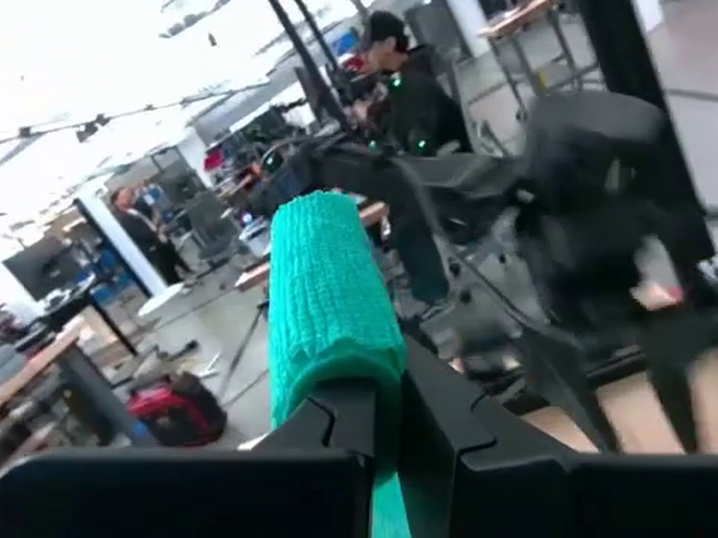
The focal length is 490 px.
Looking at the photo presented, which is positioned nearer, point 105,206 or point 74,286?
point 105,206

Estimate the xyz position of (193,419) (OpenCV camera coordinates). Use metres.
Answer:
(-0.890, 0.809, 2.557)

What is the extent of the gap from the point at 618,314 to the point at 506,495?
0.285 metres

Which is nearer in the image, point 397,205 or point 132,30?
point 397,205

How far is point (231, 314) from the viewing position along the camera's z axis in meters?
4.410

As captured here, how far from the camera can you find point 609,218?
0.293 meters

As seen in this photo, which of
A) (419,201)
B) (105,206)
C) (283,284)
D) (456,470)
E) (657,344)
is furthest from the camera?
(105,206)

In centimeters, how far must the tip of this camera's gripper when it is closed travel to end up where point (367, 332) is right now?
2.5

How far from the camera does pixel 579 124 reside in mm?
307

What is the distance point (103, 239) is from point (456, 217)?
3674mm

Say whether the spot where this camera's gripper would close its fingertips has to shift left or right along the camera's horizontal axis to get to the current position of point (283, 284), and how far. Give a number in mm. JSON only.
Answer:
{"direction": "left", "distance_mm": 22}

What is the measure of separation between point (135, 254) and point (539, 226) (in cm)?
366.9

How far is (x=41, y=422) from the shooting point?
2.388 meters

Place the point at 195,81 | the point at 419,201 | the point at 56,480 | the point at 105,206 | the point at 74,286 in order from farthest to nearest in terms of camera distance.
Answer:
the point at 195,81
the point at 74,286
the point at 105,206
the point at 419,201
the point at 56,480

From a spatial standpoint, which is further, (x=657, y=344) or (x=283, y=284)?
(x=657, y=344)

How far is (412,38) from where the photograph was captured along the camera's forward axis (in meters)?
2.281

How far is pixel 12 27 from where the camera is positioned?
11.157ft

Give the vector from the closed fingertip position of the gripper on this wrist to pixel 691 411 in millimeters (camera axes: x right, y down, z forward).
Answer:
(179, 59, 164)

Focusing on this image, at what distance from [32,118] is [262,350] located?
113.53 inches

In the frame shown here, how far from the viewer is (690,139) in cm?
272.6

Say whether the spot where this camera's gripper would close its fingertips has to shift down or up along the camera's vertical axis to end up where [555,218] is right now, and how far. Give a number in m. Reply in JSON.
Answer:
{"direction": "up", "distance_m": 0.053}

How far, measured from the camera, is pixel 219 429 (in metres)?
2.622

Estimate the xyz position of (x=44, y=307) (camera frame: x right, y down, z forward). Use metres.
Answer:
(-2.559, 0.310, 3.799)

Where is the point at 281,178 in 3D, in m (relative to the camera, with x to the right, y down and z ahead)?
(-0.081, -0.095, 0.506)

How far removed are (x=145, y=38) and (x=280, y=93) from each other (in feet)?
4.209

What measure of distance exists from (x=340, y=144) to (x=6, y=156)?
4.551 meters

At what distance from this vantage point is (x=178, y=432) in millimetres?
2596
